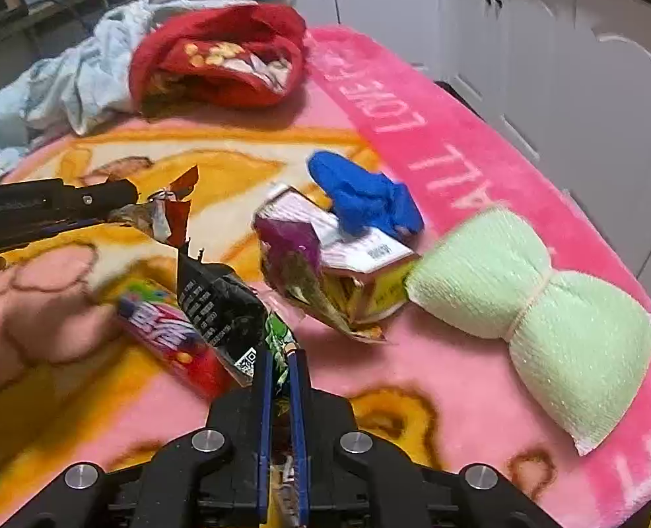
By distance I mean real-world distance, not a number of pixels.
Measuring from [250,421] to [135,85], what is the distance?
0.467 m

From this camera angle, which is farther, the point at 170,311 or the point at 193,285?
the point at 170,311

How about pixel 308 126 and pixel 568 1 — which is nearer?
pixel 308 126

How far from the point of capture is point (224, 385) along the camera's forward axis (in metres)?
0.171

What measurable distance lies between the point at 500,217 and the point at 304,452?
17.9 centimetres

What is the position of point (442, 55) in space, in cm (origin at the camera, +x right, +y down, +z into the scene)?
(50.2, -85.1, 146.2)

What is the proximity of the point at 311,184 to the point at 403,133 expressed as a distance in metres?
0.109

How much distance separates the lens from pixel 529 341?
0.541 feet

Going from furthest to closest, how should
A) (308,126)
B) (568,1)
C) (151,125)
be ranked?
(568,1) → (151,125) → (308,126)

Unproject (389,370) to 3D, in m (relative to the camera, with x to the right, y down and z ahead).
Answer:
(0.032, 0.052, 0.193)

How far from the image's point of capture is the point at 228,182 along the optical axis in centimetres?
32.0

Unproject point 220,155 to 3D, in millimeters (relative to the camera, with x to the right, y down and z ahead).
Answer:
(-95, -100, 354)

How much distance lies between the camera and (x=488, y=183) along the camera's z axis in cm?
28.9

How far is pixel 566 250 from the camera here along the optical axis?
0.771 ft

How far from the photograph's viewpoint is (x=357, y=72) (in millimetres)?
471

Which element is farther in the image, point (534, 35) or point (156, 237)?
point (534, 35)

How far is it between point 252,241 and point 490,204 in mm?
169

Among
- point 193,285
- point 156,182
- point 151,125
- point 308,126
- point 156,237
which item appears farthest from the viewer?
point 151,125

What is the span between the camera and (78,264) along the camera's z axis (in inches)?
10.68

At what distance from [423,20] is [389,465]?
1663 mm

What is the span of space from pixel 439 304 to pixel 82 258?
259 millimetres

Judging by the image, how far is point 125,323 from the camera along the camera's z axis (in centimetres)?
20.6

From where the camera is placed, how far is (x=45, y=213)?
13.7 cm
